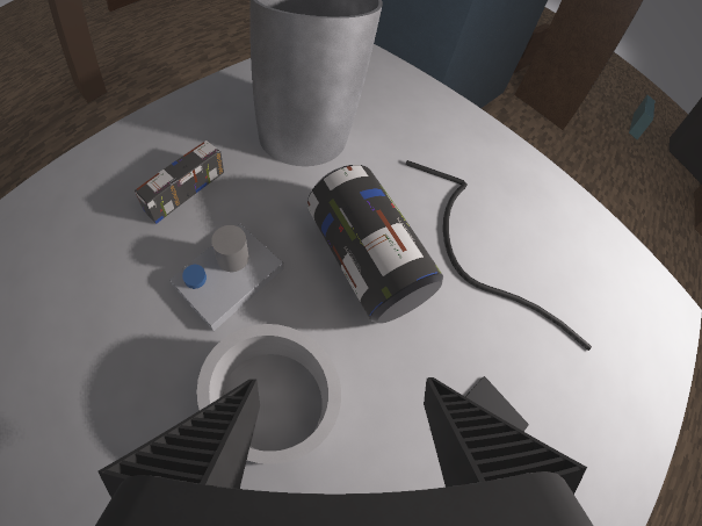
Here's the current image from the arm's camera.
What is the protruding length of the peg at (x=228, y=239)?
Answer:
Approx. 3 centimeters
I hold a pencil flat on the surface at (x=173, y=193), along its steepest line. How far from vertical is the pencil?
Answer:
Approx. 1 degree
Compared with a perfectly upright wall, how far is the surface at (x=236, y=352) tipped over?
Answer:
Approx. 1 degree
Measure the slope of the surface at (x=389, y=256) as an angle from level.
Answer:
Approx. 18 degrees
